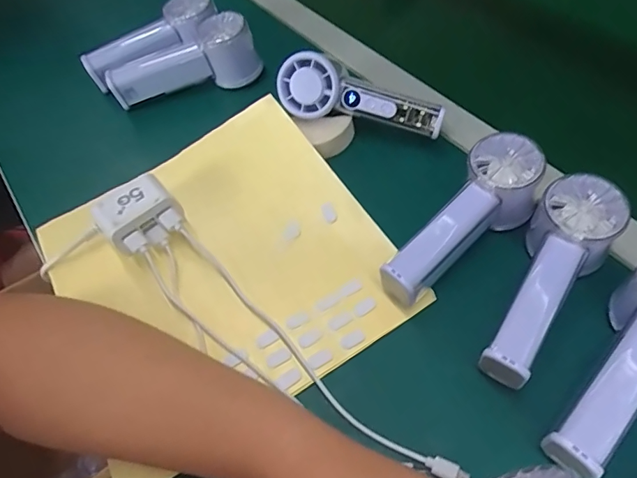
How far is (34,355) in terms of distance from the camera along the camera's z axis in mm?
275

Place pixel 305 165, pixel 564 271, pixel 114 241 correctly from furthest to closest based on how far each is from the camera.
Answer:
pixel 305 165, pixel 114 241, pixel 564 271

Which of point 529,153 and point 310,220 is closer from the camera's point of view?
point 529,153

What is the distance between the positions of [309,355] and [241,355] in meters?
0.05

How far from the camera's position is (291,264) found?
401 millimetres

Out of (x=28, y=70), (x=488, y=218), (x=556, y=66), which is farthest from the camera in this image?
(x=556, y=66)

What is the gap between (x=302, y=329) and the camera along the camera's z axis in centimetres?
33.7

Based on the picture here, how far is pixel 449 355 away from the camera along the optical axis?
0.31 metres

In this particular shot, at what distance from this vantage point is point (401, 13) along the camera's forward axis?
1495 millimetres

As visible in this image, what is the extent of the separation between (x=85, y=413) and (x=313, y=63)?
12.24 inches

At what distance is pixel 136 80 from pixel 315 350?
0.34 meters

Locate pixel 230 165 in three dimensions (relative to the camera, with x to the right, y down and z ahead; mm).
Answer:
(-80, -68, 435)

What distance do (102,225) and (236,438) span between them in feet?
0.72

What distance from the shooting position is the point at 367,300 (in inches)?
13.48

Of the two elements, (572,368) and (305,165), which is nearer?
(572,368)

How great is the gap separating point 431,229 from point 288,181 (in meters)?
0.14

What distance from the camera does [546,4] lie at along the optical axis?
1011mm

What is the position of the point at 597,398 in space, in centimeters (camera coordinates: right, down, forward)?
(15.9, 9.1, 25.5)

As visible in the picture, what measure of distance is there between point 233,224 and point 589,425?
303 mm

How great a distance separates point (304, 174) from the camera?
0.41 m

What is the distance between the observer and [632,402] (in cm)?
24.8

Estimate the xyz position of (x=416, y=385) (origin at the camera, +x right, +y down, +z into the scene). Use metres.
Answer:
(0.065, 0.097, 0.307)

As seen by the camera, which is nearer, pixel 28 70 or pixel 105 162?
pixel 28 70
